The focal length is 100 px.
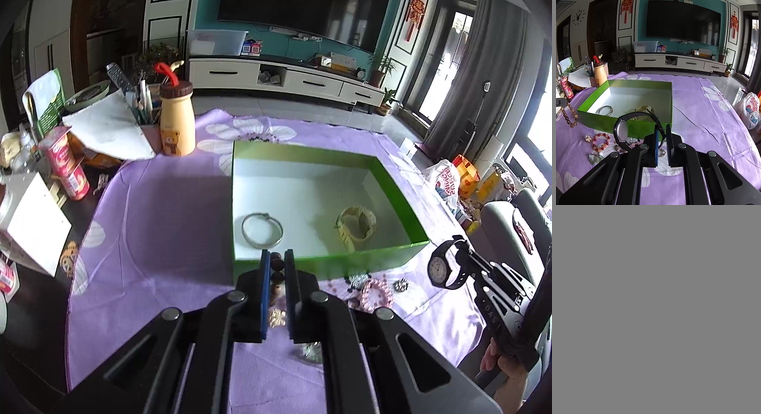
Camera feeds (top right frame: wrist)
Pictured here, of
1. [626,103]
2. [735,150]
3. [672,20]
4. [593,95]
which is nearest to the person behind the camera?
[735,150]

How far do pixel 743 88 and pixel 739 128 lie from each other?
2243mm

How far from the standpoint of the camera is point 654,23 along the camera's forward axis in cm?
151.2

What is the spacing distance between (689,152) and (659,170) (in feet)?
0.52

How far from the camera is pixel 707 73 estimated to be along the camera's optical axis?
1.94 meters

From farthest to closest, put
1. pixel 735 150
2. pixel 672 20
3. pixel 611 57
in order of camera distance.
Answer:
pixel 611 57 → pixel 672 20 → pixel 735 150

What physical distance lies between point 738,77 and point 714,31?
4.679 feet

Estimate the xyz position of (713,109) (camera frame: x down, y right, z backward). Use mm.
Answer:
(27, 218, -344)

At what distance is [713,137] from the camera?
0.24 m

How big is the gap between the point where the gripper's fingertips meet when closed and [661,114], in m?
0.19

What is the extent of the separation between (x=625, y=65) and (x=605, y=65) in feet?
4.02

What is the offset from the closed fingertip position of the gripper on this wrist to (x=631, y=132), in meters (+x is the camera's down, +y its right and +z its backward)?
(0.036, -0.074, -0.097)

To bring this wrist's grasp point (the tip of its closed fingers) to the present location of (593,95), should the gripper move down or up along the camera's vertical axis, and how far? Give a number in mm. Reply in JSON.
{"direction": "up", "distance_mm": 61}

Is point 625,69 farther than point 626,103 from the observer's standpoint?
Yes

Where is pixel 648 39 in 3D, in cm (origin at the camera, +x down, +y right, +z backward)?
(-136.3, -23.5, -177.6)

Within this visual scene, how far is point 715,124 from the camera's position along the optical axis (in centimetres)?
27.9

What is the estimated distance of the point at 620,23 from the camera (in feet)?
4.91

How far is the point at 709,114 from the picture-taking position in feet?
1.05

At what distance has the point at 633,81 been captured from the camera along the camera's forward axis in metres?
0.37

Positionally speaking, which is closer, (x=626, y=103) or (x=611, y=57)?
(x=626, y=103)

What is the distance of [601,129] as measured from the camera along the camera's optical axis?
0.24m

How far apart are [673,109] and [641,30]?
2.09 m

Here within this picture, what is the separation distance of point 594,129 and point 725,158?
1.279 feet

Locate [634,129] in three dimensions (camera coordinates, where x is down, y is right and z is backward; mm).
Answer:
(61, -56, -214)

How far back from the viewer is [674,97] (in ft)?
1.32

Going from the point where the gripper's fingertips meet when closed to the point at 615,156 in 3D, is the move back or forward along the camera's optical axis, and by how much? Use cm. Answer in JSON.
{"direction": "back", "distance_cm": 6.9}
